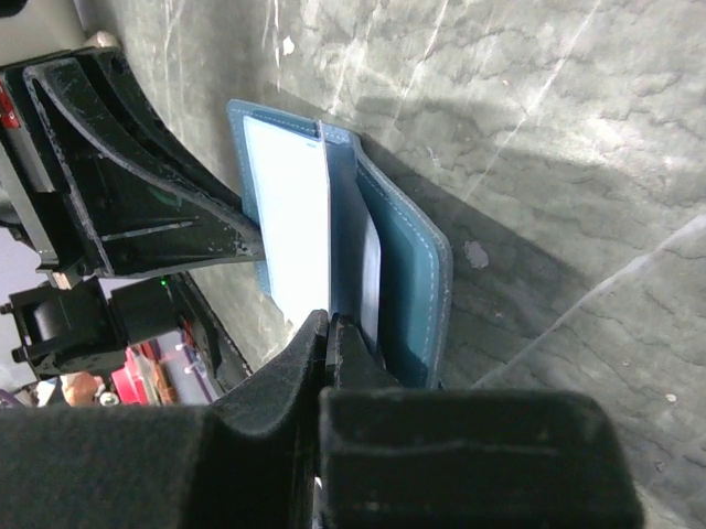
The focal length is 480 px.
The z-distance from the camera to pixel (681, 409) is 97 millimetres.
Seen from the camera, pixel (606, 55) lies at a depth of 88 millimetres.
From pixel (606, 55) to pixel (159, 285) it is 472 millimetres.
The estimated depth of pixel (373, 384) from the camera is 86 millimetres.
